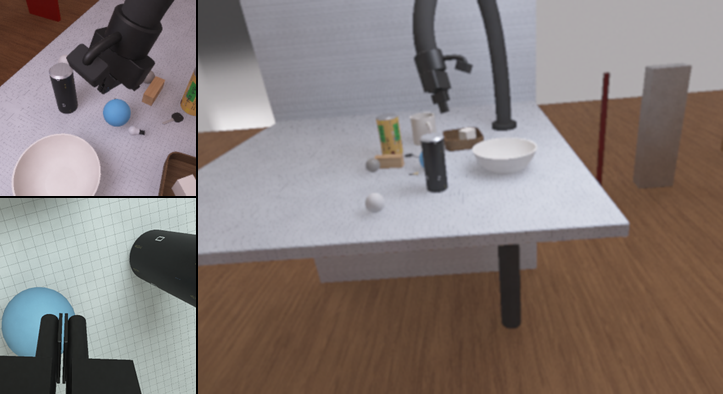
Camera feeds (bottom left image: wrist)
1. How far must I translate sideways so my jaws align with the ball at (29, 317)? (Unit: centimetres)
left 2.9 centimetres
2. Looking at this frame, how far are the fingertips from the can? (Unit: centimetres)
11.4 centimetres
3. In gripper-forward terms, how far away is the ball at (29, 317) from the tips? (Unit: centimetres)
8.0 centimetres
